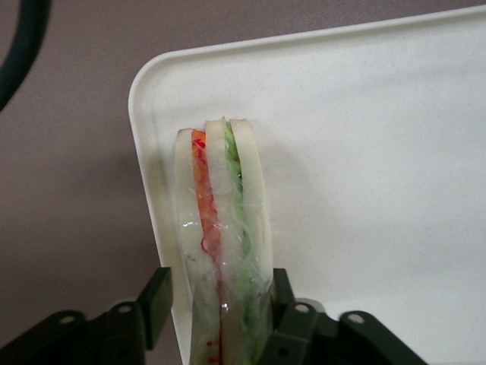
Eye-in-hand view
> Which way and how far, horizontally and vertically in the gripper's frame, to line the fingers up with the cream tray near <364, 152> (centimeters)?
Shift 9.1 centimeters to the right and 6.9 centimeters up.
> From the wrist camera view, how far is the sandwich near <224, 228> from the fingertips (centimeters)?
About 4.1 centimeters.
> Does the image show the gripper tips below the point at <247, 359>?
No.
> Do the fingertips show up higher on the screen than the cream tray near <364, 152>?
No.
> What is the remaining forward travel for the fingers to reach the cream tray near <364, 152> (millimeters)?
41 millimeters in the pointing direction.
